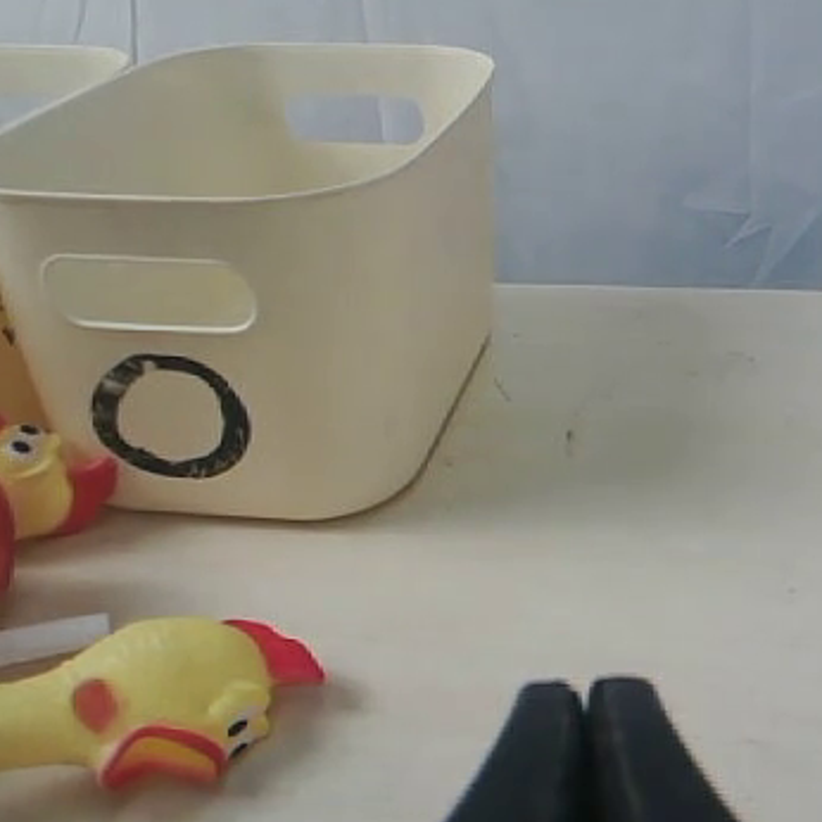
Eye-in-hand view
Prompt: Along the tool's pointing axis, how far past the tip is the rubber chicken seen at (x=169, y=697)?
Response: About 20.2 cm, forward only.

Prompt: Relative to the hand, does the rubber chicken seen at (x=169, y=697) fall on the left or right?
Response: From what I can see, left.

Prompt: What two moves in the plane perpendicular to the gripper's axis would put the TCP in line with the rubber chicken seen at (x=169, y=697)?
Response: Shift 12.1 cm to the left and 11.9 cm down.

